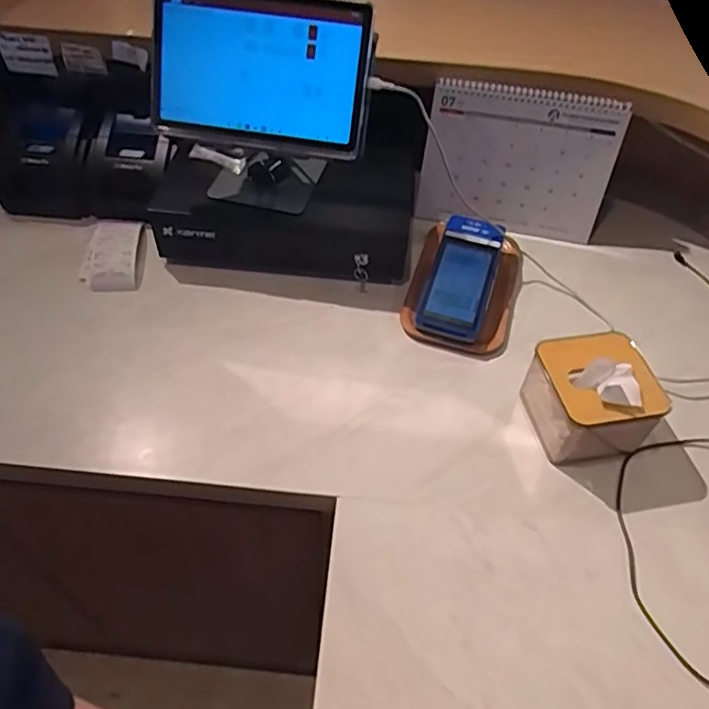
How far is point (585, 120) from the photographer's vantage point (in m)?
0.794

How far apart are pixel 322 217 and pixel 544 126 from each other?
32.6 cm

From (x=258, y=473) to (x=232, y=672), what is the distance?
875 millimetres

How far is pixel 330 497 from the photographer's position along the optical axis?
24.24 inches

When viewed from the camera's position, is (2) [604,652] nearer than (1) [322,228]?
Yes

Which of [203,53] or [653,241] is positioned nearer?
[203,53]

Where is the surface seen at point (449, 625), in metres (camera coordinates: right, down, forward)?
(0.086, 0.245, 0.536)

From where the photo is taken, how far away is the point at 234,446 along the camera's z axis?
0.646 meters

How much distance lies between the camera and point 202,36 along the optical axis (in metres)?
0.670

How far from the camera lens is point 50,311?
0.769 meters

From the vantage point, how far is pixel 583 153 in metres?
0.817

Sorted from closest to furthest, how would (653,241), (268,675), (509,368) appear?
(509,368), (653,241), (268,675)

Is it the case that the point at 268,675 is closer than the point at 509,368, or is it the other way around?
the point at 509,368

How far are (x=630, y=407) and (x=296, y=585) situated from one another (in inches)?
33.79

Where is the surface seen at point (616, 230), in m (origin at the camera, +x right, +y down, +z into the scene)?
(0.400, -0.189, 0.904)

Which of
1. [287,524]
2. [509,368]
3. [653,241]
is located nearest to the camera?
[509,368]

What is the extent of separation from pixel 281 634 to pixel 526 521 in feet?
2.800

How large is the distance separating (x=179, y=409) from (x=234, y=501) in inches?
4.91

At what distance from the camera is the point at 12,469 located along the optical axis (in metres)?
0.625

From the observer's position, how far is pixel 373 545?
1.894ft

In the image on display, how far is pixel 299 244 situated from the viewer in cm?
81.5

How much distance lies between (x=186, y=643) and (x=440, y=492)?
89.2 centimetres

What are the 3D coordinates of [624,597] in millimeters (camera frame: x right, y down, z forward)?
(257, 231, 563)
